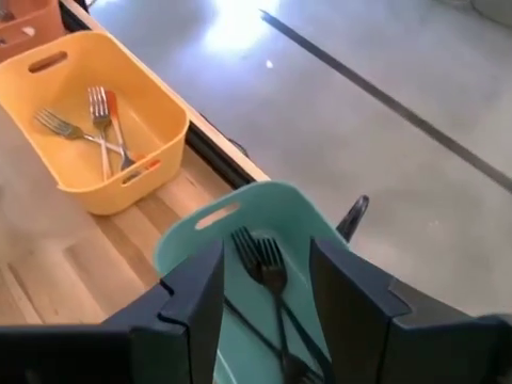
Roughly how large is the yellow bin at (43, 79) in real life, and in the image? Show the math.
True size ≈ 21.2 cm
Edge pixels: (47, 43), (152, 191)
Size in pixels = √((152 - 47)² + (191 - 43)²) = 181 px
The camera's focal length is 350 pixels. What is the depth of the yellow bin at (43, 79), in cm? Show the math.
Distance = focal length × true size / size in pixels = 350 × 21.2 / 181 = 41.0 cm
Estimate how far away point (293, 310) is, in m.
0.333
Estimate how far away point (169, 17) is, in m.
1.967
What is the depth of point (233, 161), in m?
0.403
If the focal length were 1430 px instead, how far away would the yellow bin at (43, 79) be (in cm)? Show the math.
Distance = focal length × true size / size in pixels = 1430 × 21.2 / 181 = 167.5 cm
